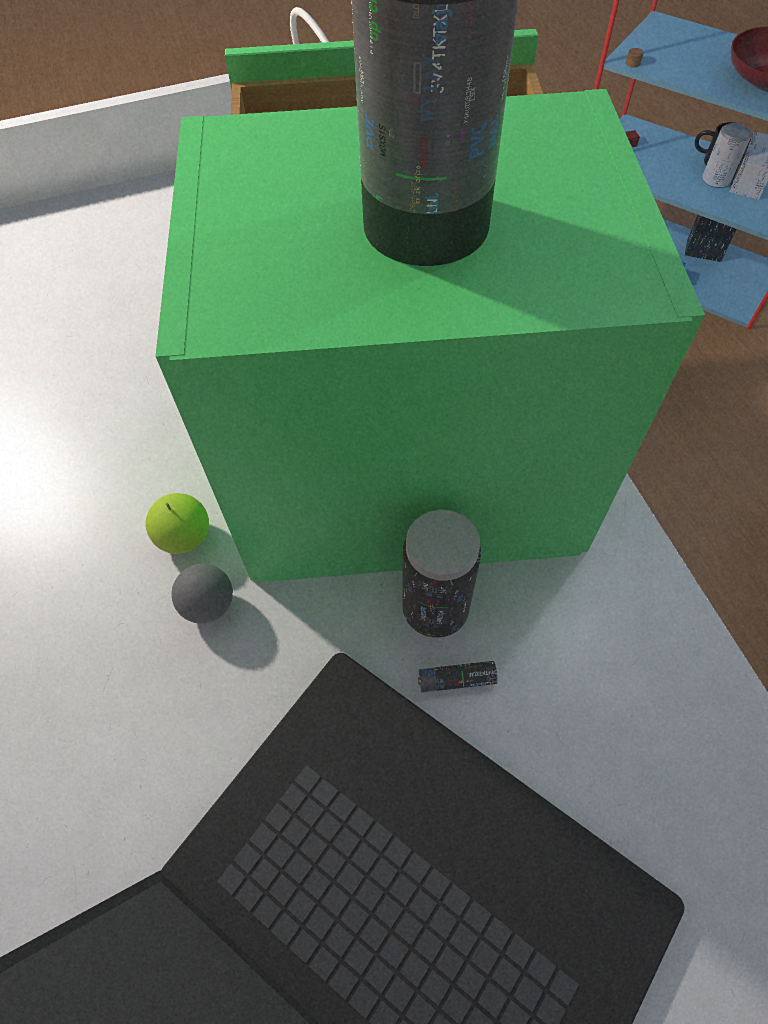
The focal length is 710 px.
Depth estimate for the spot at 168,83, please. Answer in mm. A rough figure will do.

2405

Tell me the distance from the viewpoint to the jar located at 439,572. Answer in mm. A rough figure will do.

558

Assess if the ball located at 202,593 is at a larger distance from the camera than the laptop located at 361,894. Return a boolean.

true

